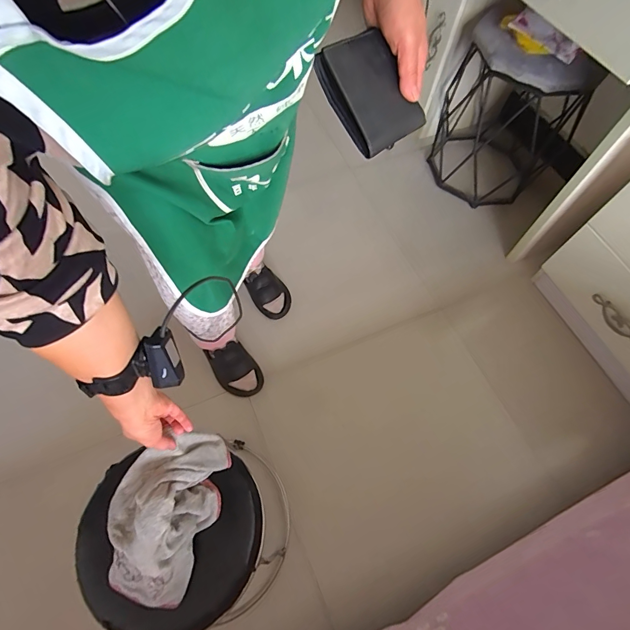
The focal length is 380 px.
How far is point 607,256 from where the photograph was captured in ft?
2.93

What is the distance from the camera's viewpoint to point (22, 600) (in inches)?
29.75

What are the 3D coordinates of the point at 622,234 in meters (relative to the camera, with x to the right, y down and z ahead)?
(0.682, -0.180, 0.846)

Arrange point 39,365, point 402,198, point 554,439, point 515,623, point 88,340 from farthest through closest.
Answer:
point 402,198, point 39,365, point 554,439, point 515,623, point 88,340

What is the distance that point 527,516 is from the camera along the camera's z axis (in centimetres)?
85.0

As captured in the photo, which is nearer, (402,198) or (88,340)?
(88,340)

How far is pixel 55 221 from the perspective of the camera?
267 millimetres

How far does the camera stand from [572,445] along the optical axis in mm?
910

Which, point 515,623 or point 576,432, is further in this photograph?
point 576,432

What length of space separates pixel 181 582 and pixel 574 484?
83.4 centimetres

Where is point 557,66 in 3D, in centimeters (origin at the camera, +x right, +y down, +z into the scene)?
(57.9, -59.1, 90.7)

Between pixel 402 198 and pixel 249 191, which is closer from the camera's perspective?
pixel 249 191

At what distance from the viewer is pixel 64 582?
0.82 meters

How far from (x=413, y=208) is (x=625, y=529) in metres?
0.98

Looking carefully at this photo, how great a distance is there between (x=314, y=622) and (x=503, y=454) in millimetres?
566

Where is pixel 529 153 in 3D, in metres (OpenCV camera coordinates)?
(0.780, -0.587, 1.382)

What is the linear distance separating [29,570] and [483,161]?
1.69m

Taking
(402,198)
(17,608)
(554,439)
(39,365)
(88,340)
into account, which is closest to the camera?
(88,340)

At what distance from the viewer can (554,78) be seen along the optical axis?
903 millimetres

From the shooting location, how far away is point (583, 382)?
999 mm

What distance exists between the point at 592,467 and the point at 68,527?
4.027 ft

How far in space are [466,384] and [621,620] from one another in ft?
1.98

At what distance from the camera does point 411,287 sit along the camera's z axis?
3.761 ft
